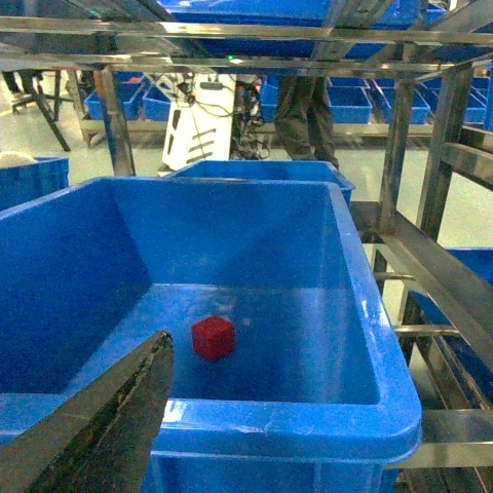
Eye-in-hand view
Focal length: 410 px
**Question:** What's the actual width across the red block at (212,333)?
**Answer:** 49 millimetres

